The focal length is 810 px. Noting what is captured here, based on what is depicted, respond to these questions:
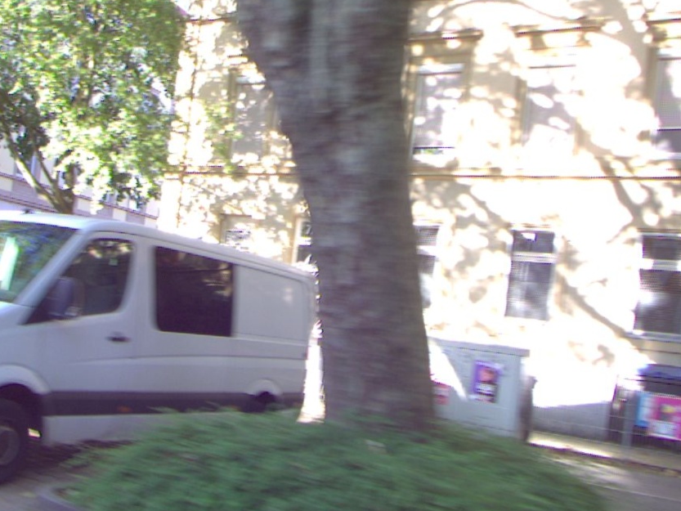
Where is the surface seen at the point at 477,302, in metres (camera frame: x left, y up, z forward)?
(-2.79, -0.96, 17.05)

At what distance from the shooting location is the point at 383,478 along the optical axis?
15.5 ft

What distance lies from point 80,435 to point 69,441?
0.46 feet

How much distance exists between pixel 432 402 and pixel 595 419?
9903 mm

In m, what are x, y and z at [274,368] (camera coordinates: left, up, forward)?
(0.78, -1.27, 9.34)

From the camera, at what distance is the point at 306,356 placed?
32.9ft

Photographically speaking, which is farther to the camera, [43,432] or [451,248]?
[451,248]

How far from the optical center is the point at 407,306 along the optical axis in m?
5.65

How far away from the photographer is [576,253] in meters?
16.3

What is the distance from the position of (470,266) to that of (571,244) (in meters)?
2.03

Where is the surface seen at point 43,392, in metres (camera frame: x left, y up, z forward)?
(2.40, -1.05, 6.26)

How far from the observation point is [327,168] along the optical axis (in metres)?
5.51

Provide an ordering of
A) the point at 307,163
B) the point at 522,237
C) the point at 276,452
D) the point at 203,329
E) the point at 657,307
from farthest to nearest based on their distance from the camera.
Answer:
the point at 522,237 → the point at 657,307 → the point at 203,329 → the point at 307,163 → the point at 276,452

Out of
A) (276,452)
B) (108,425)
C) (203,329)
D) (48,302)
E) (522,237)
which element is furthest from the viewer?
(522,237)

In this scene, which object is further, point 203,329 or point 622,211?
point 622,211

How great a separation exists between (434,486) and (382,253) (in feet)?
5.30

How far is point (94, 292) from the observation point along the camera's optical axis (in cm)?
741

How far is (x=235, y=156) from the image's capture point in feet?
67.0

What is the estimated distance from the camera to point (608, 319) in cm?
1588

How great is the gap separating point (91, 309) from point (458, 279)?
1109 cm

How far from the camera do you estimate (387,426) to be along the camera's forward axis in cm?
563

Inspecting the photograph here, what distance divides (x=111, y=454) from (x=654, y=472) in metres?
8.06

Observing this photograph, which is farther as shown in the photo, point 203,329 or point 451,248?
point 451,248
